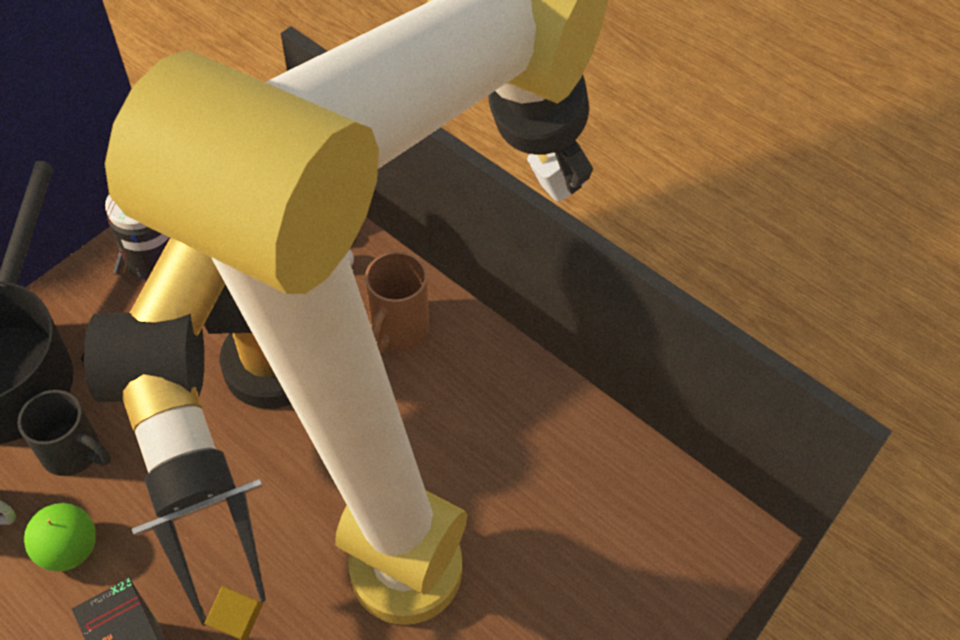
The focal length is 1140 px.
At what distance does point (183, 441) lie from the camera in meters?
1.115

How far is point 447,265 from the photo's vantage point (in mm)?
1675

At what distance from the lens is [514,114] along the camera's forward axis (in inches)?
37.09

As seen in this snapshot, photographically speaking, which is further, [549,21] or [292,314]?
[549,21]

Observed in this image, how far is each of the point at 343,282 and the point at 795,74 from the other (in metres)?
2.577

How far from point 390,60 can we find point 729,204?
7.223 feet

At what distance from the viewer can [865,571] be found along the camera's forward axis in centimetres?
222.7

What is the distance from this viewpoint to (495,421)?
135.8 cm

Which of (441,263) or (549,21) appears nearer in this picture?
(549,21)

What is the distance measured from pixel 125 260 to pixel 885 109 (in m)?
2.148

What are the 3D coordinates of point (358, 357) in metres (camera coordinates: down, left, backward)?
(0.024, 0.078, -0.736)

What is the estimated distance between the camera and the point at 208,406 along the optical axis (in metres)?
1.365

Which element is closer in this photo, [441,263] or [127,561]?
[127,561]

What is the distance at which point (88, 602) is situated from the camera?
1.096 m

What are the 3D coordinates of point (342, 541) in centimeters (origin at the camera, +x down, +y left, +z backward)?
(22.1, 13.7, -113.9)

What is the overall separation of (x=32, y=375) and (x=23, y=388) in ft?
0.057

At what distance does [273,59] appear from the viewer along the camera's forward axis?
9.842 feet
